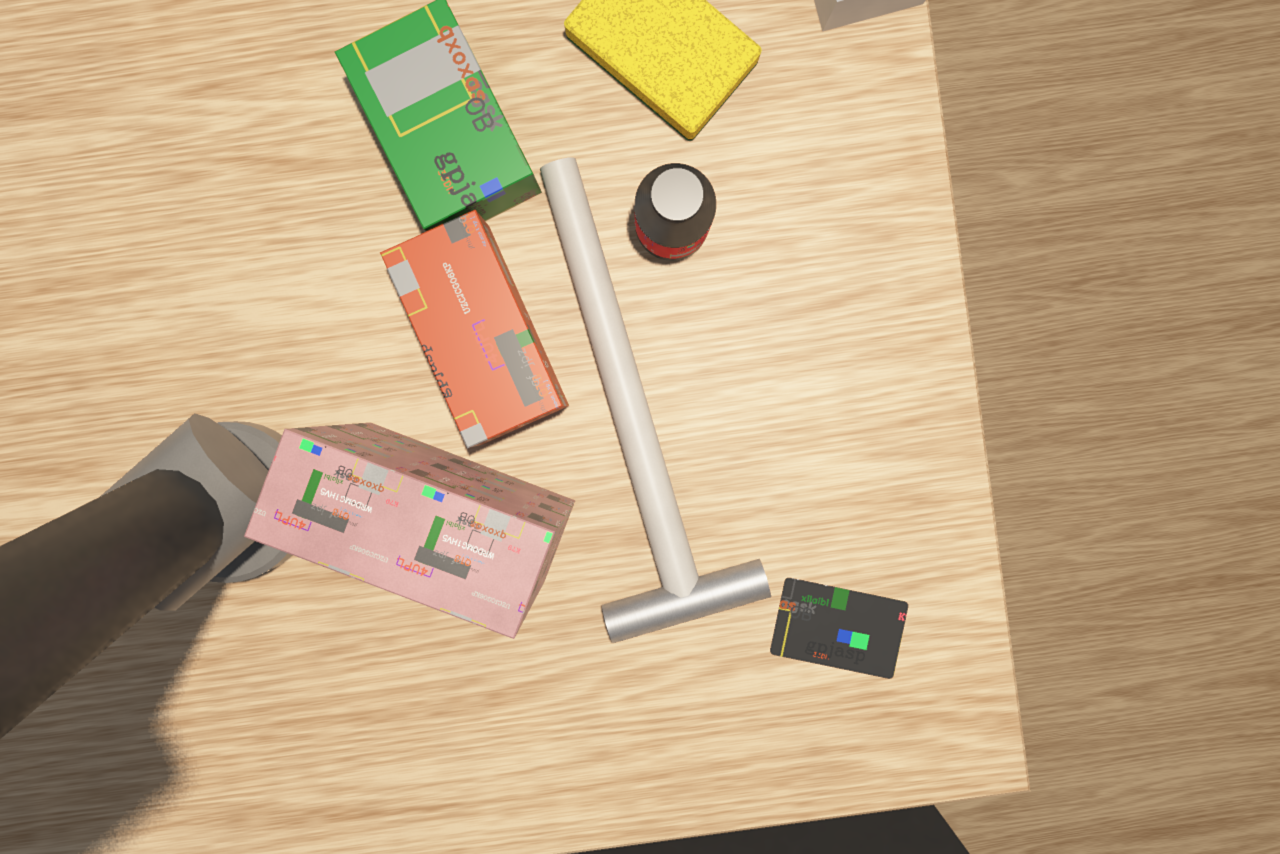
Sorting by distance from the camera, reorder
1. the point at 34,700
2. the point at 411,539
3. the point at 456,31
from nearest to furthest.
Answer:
1. the point at 34,700
2. the point at 411,539
3. the point at 456,31

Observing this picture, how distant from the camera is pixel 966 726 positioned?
0.850m

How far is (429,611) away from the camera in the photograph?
0.848 m

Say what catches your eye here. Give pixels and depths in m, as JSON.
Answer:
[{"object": "hammer", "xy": [638, 437], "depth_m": 0.820}, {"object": "sponge", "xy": [666, 54], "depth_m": 0.810}]

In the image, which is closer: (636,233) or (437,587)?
(437,587)

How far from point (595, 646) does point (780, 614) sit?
12.7 centimetres

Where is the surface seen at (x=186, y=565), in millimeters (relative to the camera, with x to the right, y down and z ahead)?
(-233, 71, 643)

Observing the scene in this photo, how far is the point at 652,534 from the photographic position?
2.709ft

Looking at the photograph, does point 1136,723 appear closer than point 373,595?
No

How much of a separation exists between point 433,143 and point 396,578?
0.284 m

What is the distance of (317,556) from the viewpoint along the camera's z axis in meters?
0.641

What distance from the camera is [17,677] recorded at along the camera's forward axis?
42.9 centimetres

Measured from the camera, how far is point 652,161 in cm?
84.2

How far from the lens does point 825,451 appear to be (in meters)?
0.846

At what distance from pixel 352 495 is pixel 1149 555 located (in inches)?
52.10

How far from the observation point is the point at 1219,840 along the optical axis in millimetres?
1672

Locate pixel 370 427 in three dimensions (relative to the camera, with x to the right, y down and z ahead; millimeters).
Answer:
(-175, 0, 810)

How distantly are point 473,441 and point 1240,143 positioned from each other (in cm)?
131.5
